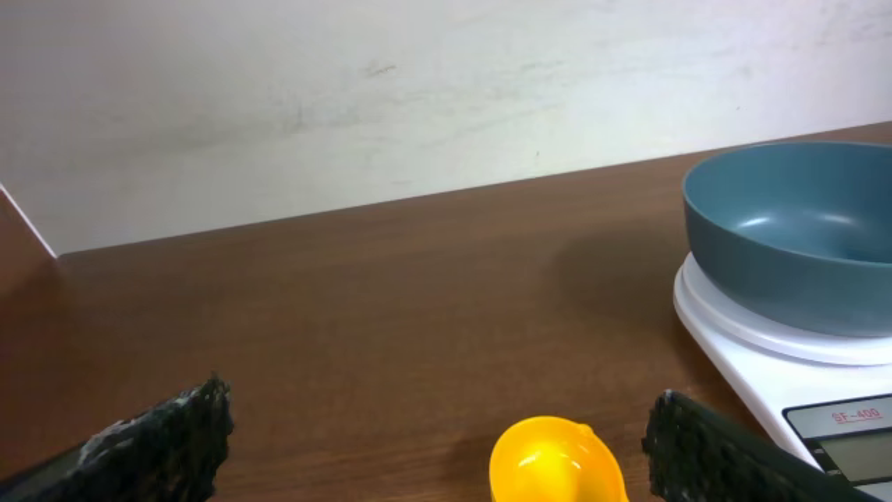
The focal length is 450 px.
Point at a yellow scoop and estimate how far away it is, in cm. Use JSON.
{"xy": [552, 462], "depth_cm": 23.7}
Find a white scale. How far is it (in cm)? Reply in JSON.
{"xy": [810, 378], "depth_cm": 25.7}
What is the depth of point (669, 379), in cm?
30.0
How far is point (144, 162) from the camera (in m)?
0.58
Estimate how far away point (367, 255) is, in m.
0.51
